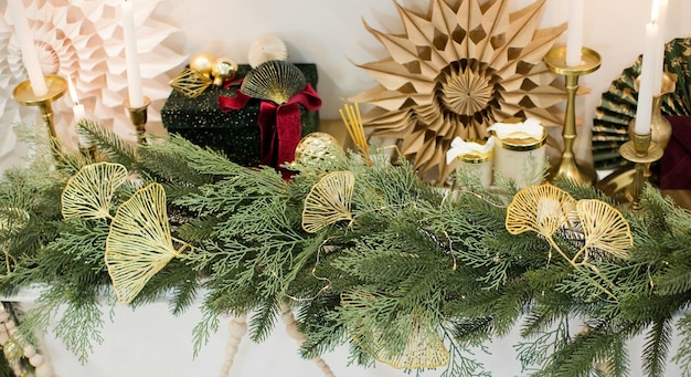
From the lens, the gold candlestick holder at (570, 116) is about 1590 mm away.
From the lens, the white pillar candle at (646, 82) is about 1467 mm away.
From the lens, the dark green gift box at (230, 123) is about 1613 mm away.
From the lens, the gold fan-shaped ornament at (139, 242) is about 1410 mm away.
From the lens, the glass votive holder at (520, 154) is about 1546 mm away.
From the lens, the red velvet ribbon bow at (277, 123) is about 1599 mm away.
